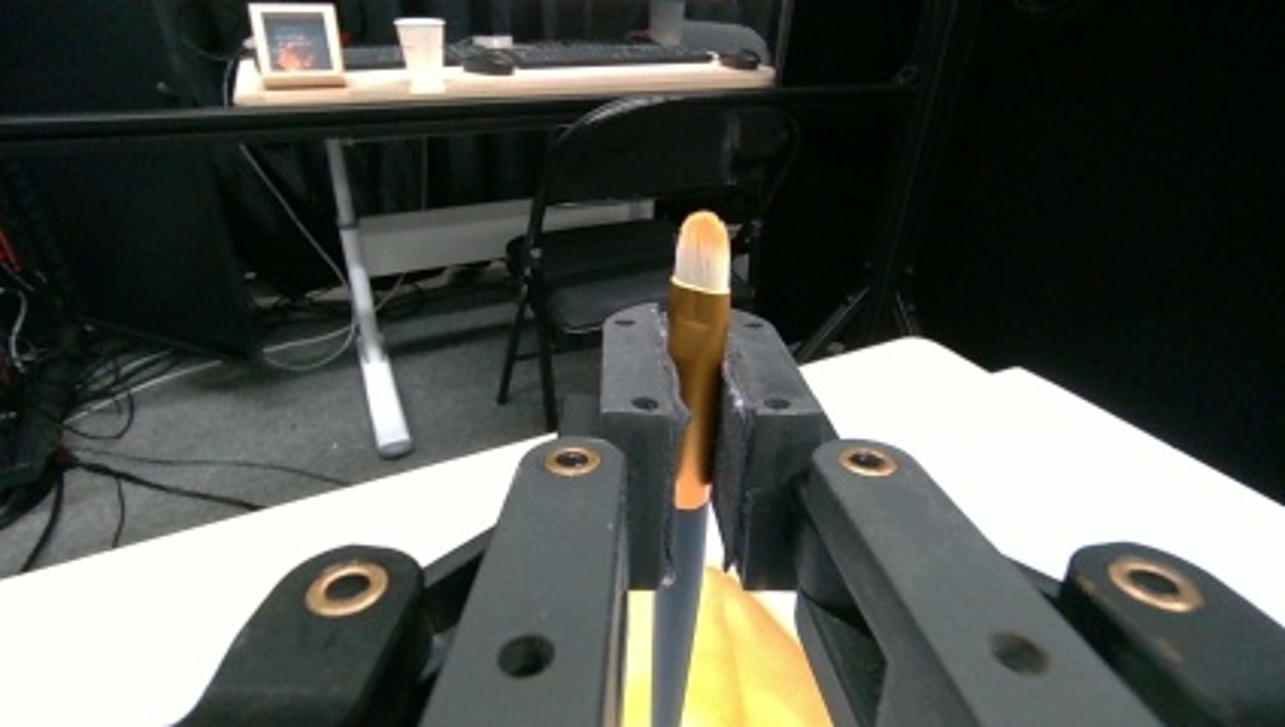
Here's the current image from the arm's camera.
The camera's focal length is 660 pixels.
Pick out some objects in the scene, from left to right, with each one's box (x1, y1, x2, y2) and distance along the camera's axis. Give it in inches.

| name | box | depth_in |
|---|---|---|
| white desk | [0, 339, 1285, 727] | 13.0 |
| white desk | [233, 61, 776, 457] | 55.0 |
| framed photo | [249, 3, 345, 88] | 40.6 |
| black keyboard | [342, 42, 712, 70] | 52.5 |
| white paper cup | [394, 18, 446, 94] | 42.8 |
| black computer mouse | [461, 48, 515, 76] | 47.5 |
| black folding chair | [497, 97, 800, 430] | 43.5 |
| yellow object | [624, 566, 830, 727] | 9.1 |
| black computer mouse | [718, 48, 761, 70] | 53.5 |

